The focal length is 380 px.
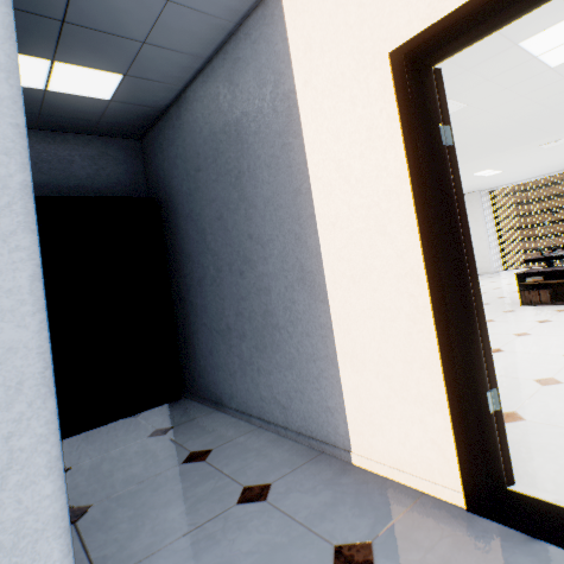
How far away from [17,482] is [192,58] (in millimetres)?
3046

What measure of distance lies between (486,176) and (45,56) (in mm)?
10608

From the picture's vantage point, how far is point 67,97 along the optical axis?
345 cm

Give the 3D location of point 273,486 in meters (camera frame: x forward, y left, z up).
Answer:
(2.26, 0.03, -1.12)

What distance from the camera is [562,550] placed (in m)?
1.42

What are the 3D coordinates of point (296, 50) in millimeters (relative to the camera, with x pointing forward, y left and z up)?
(2214, -91, 1434)

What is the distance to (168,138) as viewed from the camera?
13.0ft

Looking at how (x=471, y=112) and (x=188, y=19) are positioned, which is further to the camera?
(x=471, y=112)

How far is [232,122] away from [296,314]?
1.58 metres

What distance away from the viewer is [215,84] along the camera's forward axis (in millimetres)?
3047

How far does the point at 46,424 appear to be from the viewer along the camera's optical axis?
41.7 inches

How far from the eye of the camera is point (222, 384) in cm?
362

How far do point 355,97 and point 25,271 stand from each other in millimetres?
1651

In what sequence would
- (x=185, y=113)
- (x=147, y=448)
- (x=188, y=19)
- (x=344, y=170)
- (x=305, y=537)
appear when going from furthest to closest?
(x=185, y=113) > (x=147, y=448) > (x=188, y=19) > (x=344, y=170) > (x=305, y=537)

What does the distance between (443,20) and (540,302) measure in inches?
232

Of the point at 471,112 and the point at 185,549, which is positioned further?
the point at 471,112

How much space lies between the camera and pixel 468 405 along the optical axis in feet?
5.50

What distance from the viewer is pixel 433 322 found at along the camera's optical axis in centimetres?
171

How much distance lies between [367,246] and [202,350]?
242 centimetres

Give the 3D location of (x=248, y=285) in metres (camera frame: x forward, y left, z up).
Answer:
(3.03, 0.25, -0.01)

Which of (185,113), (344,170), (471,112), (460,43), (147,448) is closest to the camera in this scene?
(460,43)

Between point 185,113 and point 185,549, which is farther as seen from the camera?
point 185,113

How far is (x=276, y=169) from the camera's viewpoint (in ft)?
8.35
